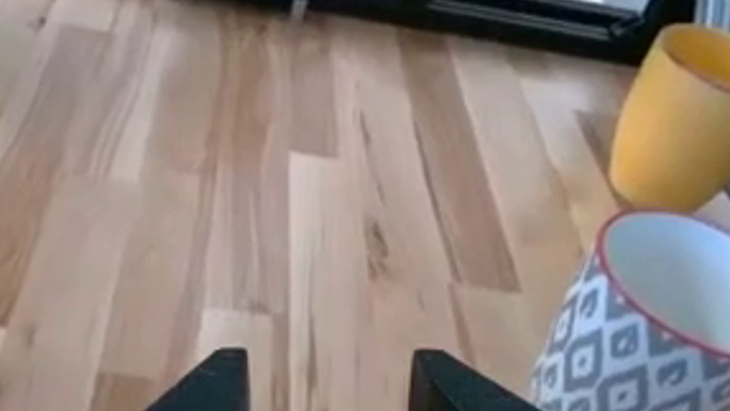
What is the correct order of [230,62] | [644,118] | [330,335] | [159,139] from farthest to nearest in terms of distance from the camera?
[230,62]
[644,118]
[159,139]
[330,335]

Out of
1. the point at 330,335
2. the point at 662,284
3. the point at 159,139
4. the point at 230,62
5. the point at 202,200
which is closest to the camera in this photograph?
the point at 662,284

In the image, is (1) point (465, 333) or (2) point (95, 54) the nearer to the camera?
(1) point (465, 333)

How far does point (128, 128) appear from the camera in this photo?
0.501m

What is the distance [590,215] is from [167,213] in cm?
27.4

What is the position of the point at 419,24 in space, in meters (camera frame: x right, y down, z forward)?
(0.043, -0.151, 0.709)

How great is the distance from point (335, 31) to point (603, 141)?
22.1 centimetres

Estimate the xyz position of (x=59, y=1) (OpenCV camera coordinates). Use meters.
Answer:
(-0.228, -0.153, 0.602)

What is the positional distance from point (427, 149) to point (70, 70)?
0.244m

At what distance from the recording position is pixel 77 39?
1.860 ft

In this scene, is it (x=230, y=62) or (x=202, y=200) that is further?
(x=230, y=62)

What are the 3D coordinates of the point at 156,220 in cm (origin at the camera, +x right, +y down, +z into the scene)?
(-11.4, 0.8, 44.3)

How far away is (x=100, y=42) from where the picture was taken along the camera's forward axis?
57.4cm

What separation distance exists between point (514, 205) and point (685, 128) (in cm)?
10.9

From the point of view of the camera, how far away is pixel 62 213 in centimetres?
42.9

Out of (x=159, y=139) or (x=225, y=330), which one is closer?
(x=225, y=330)

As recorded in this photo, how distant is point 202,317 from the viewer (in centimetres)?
39.8

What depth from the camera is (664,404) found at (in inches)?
13.03

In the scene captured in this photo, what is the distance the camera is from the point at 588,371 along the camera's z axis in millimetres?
346

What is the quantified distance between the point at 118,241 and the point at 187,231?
39 millimetres

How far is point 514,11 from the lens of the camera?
0.751 meters

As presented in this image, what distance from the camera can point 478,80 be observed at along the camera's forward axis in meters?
0.665

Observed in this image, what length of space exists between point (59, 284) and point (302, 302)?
122 millimetres
